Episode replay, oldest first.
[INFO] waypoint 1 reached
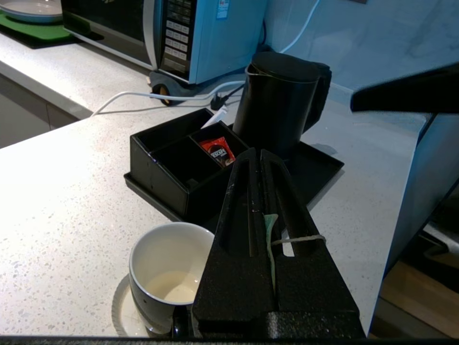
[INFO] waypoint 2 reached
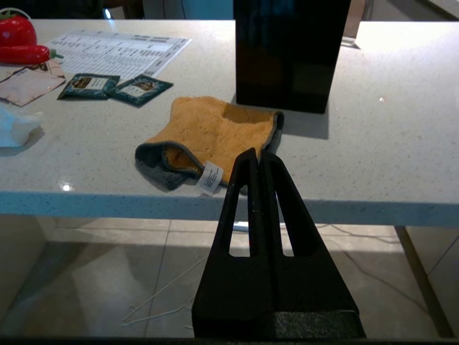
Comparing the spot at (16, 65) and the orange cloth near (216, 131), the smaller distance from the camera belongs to the orange cloth near (216, 131).
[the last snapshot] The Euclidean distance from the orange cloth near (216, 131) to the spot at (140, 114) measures 118 millimetres.
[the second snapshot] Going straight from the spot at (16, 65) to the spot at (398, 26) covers 790 millimetres.
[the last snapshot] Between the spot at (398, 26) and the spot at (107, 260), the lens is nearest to the spot at (398, 26).
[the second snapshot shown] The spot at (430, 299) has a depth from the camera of 1132 millimetres.
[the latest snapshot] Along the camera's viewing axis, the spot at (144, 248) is 1323 millimetres out.
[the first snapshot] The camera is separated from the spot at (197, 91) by 805 millimetres.
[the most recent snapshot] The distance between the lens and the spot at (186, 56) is 601 millimetres.
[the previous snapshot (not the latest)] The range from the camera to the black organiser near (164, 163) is 462 millimetres.
